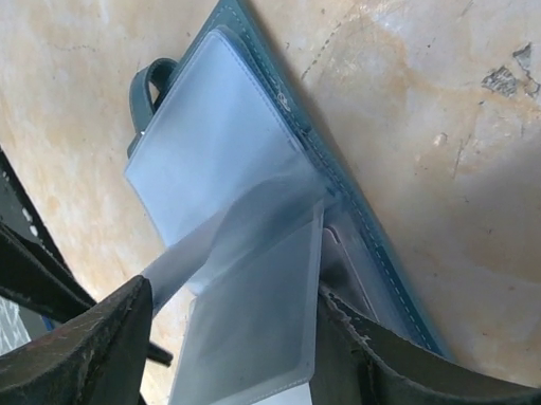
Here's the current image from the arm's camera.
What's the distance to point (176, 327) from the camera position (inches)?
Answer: About 9.3 inches.
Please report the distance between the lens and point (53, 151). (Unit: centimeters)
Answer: About 29.9 centimeters.
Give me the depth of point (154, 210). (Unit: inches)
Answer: About 8.2 inches.
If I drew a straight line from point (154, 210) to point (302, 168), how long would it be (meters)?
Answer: About 0.089 meters.
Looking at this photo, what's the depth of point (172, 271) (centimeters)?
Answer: About 16.0 centimeters.
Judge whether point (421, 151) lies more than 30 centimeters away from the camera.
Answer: No.
